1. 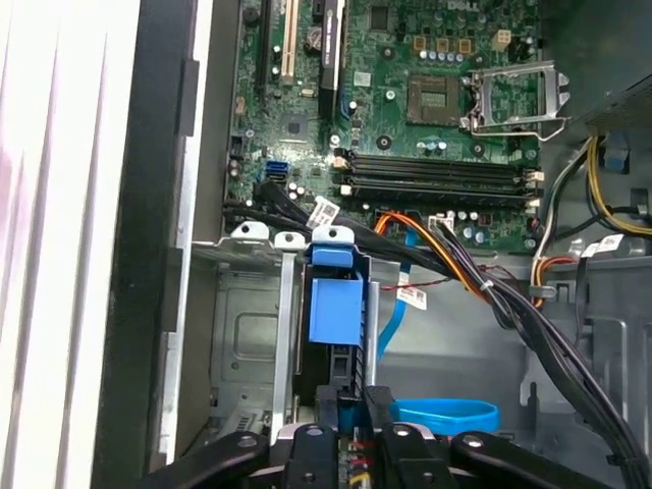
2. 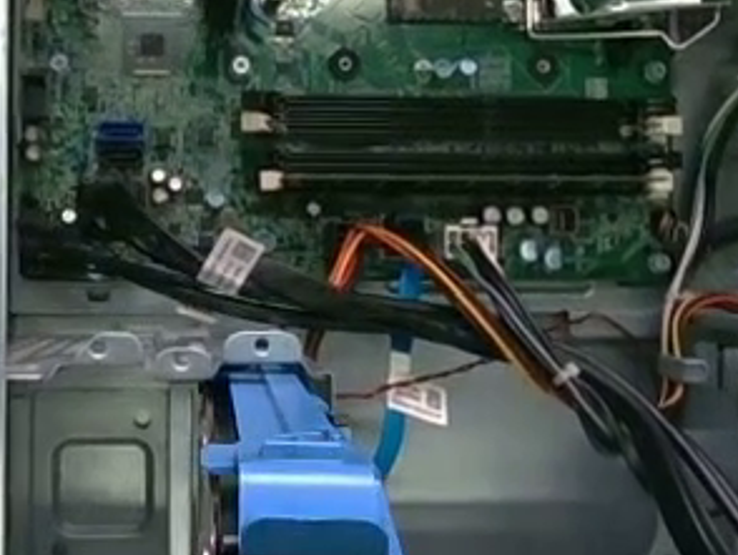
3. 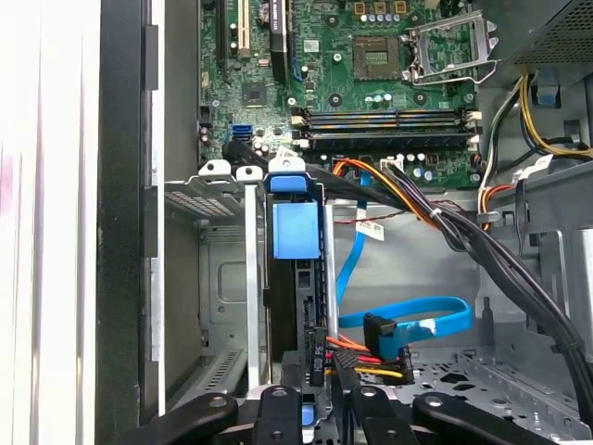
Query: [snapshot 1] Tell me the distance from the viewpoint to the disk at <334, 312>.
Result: about 16.5 cm
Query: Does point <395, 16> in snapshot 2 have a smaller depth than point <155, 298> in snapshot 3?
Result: no
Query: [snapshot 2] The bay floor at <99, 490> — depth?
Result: about 36.7 cm
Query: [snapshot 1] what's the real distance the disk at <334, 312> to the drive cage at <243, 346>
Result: about 17.2 cm
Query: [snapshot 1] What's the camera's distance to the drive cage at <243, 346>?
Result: about 31.5 cm
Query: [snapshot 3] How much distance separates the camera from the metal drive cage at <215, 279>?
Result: about 32.4 cm
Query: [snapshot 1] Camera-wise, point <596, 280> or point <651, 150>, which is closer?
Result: point <596, 280>
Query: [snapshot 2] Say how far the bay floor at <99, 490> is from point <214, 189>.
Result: about 12.1 cm
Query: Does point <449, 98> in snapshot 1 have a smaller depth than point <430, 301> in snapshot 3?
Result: no
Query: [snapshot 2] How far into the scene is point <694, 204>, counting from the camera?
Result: about 39.2 cm
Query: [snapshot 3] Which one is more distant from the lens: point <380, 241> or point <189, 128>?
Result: point <380, 241>
